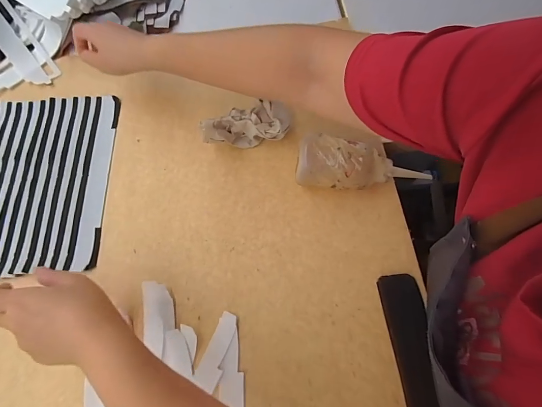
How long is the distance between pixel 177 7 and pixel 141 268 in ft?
1.455

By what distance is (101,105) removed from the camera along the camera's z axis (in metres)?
0.473

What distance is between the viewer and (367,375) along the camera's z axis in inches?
13.25

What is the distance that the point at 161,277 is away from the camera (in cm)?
38.4

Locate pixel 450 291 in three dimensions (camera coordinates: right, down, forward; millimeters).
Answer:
(138, 67, 242)

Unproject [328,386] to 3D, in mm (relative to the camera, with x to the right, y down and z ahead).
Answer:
(61, 195, 335)

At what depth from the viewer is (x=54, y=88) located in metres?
0.479

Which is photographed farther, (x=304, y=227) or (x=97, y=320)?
(x=304, y=227)

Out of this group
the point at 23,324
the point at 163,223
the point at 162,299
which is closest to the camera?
the point at 23,324

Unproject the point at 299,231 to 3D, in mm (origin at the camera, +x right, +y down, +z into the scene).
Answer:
(36, 36, 397)

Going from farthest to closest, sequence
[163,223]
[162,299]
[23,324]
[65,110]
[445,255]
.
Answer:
[65,110]
[163,223]
[162,299]
[445,255]
[23,324]

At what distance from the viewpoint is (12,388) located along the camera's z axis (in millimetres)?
341

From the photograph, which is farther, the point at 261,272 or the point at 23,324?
the point at 261,272

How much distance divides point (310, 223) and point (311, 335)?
13.1 centimetres

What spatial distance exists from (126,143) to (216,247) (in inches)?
8.04

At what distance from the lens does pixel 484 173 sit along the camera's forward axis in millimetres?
231

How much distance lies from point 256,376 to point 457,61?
13.51 inches

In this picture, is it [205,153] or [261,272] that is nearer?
[261,272]

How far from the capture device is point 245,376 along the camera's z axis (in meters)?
0.340

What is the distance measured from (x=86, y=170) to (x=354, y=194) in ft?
1.188

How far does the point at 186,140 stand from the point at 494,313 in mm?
401

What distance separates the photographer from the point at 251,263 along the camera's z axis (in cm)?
38.6

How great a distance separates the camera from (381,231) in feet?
1.273
